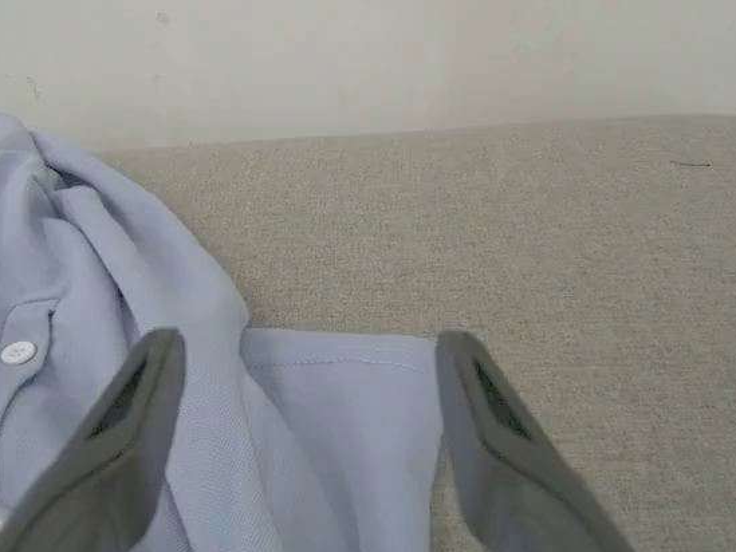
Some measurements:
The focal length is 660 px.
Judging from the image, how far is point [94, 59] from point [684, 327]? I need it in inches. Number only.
18.3
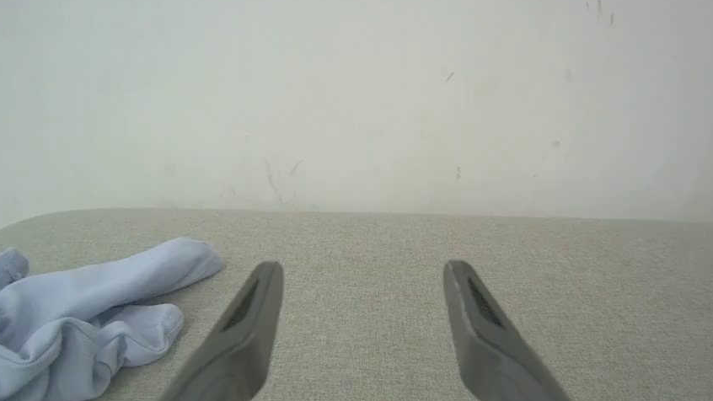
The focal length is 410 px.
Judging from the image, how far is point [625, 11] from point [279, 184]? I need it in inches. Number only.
19.0
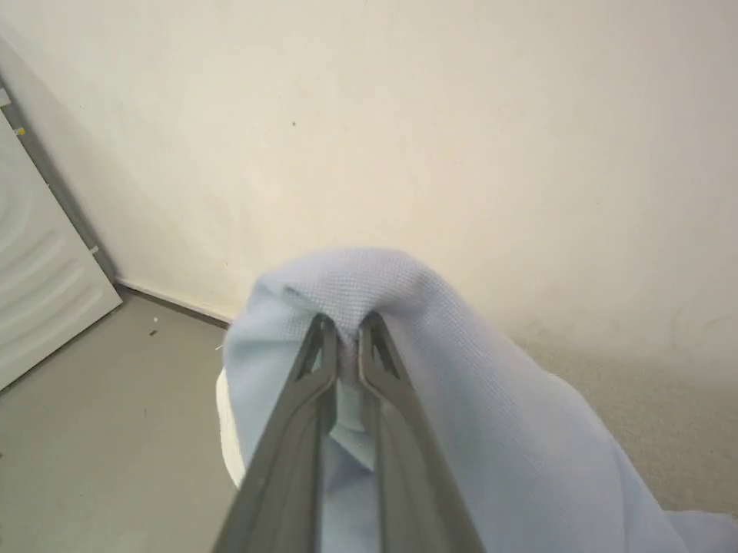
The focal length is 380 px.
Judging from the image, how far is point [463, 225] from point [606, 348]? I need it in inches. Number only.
10.0
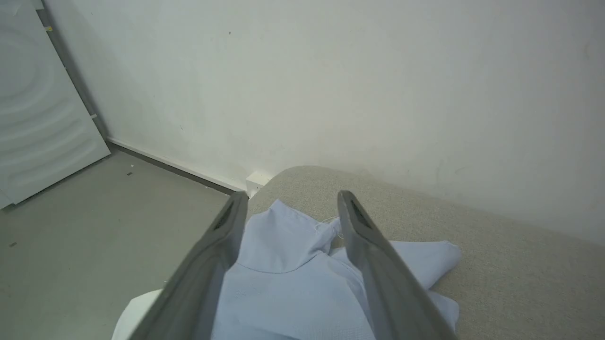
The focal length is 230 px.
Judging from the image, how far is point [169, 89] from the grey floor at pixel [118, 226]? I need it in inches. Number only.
20.6
